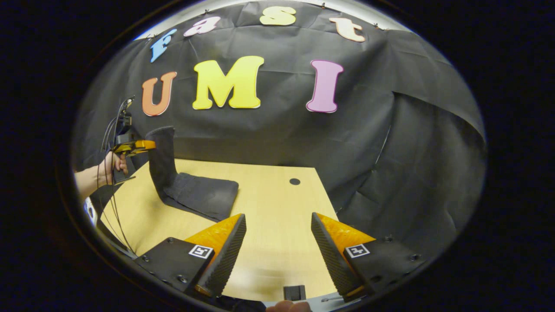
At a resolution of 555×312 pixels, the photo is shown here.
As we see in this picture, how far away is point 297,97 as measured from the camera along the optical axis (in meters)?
0.570

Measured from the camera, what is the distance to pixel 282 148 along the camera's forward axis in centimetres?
70.7

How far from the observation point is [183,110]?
58.9 centimetres

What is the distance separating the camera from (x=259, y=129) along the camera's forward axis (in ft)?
2.152

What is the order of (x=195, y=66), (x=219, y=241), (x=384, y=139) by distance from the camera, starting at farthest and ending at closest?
(x=384, y=139) → (x=195, y=66) → (x=219, y=241)

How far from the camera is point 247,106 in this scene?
1.962ft

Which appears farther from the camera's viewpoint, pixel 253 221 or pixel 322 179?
pixel 322 179

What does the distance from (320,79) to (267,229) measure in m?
0.737

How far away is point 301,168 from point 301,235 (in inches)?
17.57

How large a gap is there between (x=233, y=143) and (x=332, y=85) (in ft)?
1.948

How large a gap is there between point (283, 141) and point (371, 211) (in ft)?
2.412

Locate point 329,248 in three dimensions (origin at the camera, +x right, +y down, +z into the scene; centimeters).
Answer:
(4.0, 8.0, 8.3)

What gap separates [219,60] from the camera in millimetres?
462

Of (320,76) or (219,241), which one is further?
(320,76)

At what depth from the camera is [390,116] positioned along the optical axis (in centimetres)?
56.5

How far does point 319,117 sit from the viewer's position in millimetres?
612

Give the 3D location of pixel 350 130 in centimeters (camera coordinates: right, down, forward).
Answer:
(36.8, -16.9, 63.4)

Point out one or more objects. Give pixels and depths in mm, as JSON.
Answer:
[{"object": "dark jeans", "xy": [197, 197], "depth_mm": 468}, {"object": "wooden table", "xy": [277, 216], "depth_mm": 497}]
